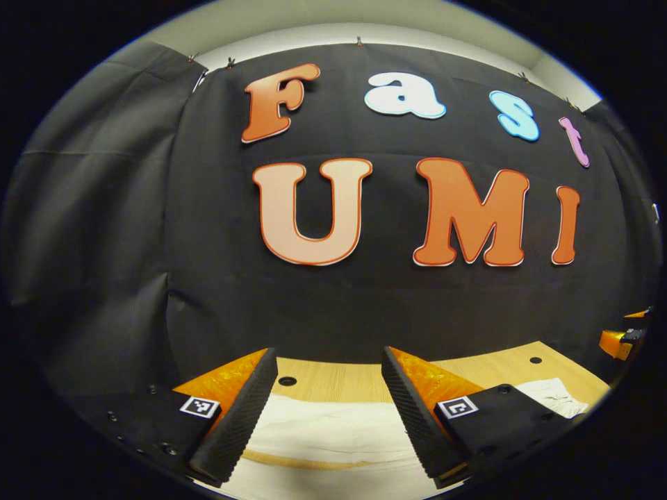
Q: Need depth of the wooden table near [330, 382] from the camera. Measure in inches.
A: 21.9 in
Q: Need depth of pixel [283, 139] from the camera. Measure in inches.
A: 22.5 in
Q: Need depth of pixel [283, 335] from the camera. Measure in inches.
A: 26.9 in
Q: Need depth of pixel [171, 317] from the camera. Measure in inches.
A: 22.1 in
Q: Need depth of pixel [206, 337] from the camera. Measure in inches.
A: 24.5 in
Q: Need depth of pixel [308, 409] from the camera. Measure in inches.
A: 15.8 in
